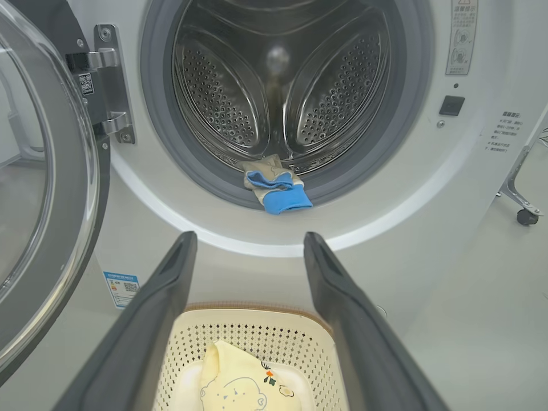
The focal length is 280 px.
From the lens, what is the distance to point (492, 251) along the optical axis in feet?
2.782

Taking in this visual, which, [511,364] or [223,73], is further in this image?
[511,364]

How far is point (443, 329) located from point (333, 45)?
0.613 m

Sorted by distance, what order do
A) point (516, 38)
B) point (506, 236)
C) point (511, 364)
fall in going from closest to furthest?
point (516, 38) → point (511, 364) → point (506, 236)

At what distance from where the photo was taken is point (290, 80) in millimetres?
357

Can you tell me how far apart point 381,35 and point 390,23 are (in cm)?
1.8

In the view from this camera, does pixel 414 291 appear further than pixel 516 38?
Yes

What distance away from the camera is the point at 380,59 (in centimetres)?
32.2

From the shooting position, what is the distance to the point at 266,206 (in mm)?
374

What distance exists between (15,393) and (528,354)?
0.973 m

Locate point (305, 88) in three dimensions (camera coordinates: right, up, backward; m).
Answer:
(0.040, 0.151, -0.361)

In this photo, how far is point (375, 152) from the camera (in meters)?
0.361

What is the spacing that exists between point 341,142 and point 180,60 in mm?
230

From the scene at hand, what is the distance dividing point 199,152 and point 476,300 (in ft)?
2.388

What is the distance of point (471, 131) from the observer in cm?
33.3

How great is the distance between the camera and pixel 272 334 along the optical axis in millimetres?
488

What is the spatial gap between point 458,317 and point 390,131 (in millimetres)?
528

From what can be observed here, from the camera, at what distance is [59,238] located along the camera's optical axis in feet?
0.813

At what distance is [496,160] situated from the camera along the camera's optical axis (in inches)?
13.62

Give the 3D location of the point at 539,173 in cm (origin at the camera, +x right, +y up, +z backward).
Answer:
(117.6, 14.1, -129.6)

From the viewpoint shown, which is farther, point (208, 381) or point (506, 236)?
point (506, 236)

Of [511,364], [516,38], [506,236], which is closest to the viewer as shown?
[516,38]

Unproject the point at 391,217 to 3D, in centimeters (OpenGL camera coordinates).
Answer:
(16.2, -1.6, -40.6)
